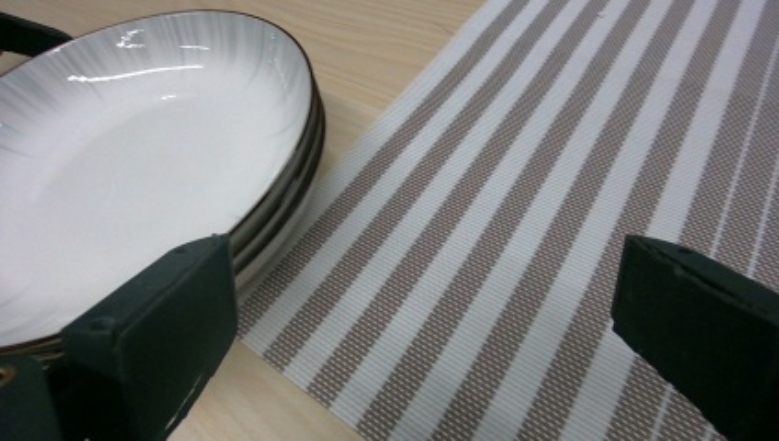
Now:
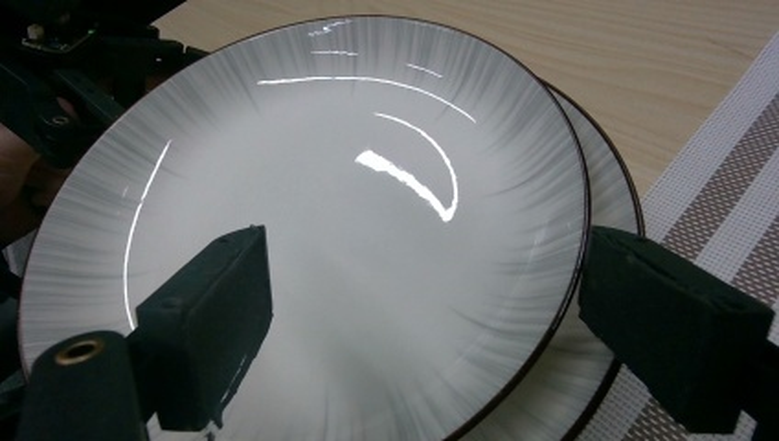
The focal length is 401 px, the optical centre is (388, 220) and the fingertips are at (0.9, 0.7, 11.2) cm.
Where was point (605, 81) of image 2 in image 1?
[362, 51]
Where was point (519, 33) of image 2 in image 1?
[308, 17]
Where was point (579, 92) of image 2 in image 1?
[344, 60]
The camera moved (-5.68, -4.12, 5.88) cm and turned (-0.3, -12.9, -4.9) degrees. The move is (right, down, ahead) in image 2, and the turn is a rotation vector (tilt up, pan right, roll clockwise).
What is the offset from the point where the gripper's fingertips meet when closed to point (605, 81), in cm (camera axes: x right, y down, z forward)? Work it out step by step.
Match in image 1: (362, 51)
Lens distortion: small
Without the rotation = (362, 51) rotated by (0.3, 12.9, 4.9) degrees = (468, 48)
Shift in x = 468 - 605 = -137 px
Pixels from centre = 468 - 388 = 80 px
Depth = (focal length * move right - pixels from centre * move ahead) / shift = (401 * (-5.68) - 80 * 5.88) / (-137) = (-2277.68 - 470.4) / (-137) = -2748.08 / (-137) = 20.1 cm
Right of the camera = (x - centre x) * depth / focal length = (605 - 388) * 20.1 / 401 = 10.9 cm
Down from the camera = (y - centre y) * depth / focal length = (81 - 220) * 20.1 / 401 = -7.0 cm
From the fingertips = (right, down, depth) - fingertips = (10.9, -7.0, 20.1) - (0.9, 0.7, 11.2) = (10.0, -7.7, 8.9) cm
Between the fingers? no
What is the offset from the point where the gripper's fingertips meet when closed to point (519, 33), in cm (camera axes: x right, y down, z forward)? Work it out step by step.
Match in image 1: (308, 17)
Lens distortion: small
Without the rotation = (308, 17) rotated by (0.3, 12.9, 4.9) degrees = (417, 15)
Shift in x = 417 - 519 = -102 px
Pixels from centre = 417 - 388 = 29 px
Depth = (focal length * move right - pixels from centre * move ahead) / shift = (401 * (-5.68) - 29 * 5.88) / (-102) = (-2277.68 - 170.52) / (-102) = -2448.2 / (-102) = 24.0 cm
Right of the camera = (x - centre x) * depth / focal length = (519 - 388) * 24.0 / 401 = 7.8 cm
Down from the camera = (y - centre y) * depth / focal length = (33 - 220) * 24.0 / 401 = -11.2 cm
From the fingertips = (right, down, depth) - fingertips = (7.8, -11.2, 24.0) - (0.9, 0.7, 11.2) = (6.9, -11.9, 12.8) cm
Between the fingers? no
